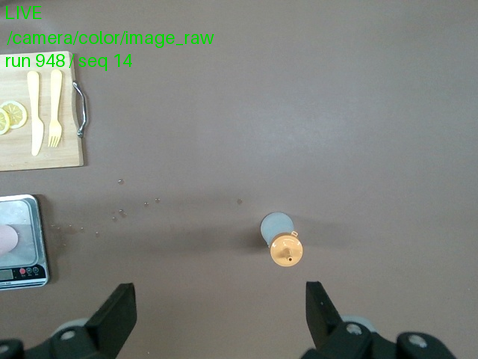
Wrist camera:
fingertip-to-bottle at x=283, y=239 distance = 12.1 inches
